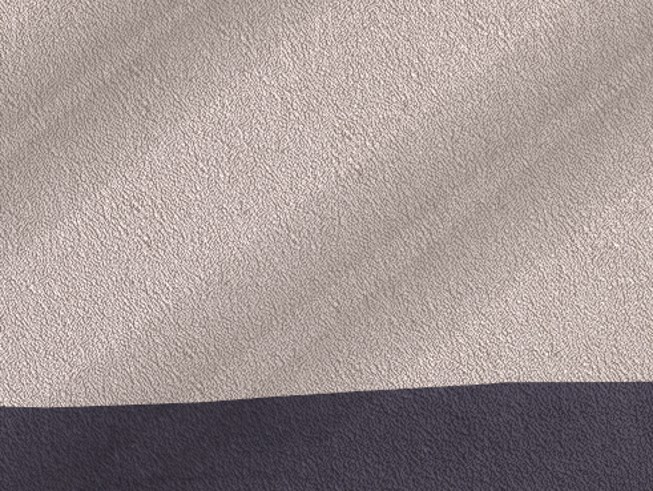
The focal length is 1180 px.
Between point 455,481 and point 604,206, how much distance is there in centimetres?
24

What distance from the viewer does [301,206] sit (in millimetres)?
902

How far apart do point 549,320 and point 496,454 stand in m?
0.11

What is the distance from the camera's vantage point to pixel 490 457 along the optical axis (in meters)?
0.89

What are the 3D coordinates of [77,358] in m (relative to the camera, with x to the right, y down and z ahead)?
(-0.19, 0.09, 0.89)

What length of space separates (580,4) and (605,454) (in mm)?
342

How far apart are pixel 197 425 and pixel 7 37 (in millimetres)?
329

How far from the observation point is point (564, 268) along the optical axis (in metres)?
0.92

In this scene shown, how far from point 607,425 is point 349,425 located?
0.19 meters

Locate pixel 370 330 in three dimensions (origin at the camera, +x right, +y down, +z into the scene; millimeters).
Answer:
(33, 65, 905)

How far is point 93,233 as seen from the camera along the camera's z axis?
892 millimetres

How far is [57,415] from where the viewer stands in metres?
0.89

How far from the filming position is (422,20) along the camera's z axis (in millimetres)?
909

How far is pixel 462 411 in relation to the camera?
0.90 meters

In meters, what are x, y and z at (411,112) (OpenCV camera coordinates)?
(0.06, -0.10, 0.91)

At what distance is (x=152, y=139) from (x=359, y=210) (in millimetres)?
168

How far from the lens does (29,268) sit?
0.89m

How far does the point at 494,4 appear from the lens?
913mm
